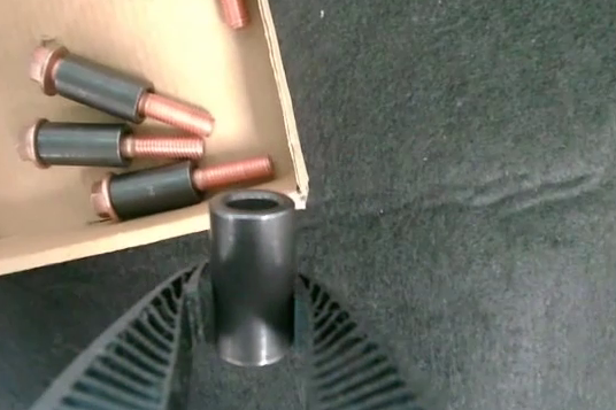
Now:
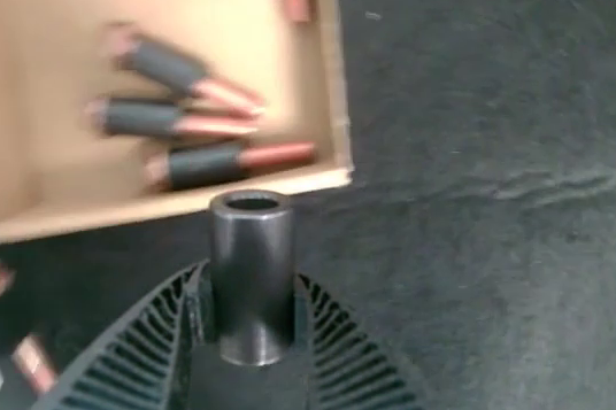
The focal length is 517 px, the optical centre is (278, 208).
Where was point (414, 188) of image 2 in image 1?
[383, 200]
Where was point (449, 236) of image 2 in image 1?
[424, 248]
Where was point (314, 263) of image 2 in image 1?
hidden
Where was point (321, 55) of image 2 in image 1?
[270, 62]
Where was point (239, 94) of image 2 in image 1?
[185, 111]
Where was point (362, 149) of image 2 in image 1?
[324, 161]
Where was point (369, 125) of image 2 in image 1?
[329, 135]
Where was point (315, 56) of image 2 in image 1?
[264, 64]
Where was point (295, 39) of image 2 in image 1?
[240, 47]
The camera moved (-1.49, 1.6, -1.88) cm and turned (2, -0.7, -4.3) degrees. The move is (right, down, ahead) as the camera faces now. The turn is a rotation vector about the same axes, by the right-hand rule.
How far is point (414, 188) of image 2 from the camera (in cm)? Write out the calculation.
In image 1: (383, 200)
Lens distortion: small
Corrected for the turn = (383, 200) rotated by (-2, 0.7, 4.3) degrees = (389, 226)
Parallax in y = 226 - 188 = 38 px
Pixels from centre = 226 - 208 = 18 px
Depth = (focal length · move down - pixels from centre · move ahead) / parallax = (517 · 1.6 - 18 · (-1.88)) / 38 = (827.2 - (-33.84)) / 38 = 861.04 / 38 = 22.7 cm
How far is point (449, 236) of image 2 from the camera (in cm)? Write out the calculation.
In image 1: (424, 248)
Lens distortion: small
Corrected for the turn = (424, 248) rotated by (-2, 0.7, 4.3) degrees = (427, 278)
Parallax in y = 278 - 236 = 42 px
Pixels from centre = 278 - 208 = 70 px
Depth = (focal length · move down - pixels from centre · move ahead) / parallax = (517 · 1.6 - 70 · (-1.88)) / 42 = (827.2 - (-131.6)) / 42 = 958.8 / 42 = 22.8 cm
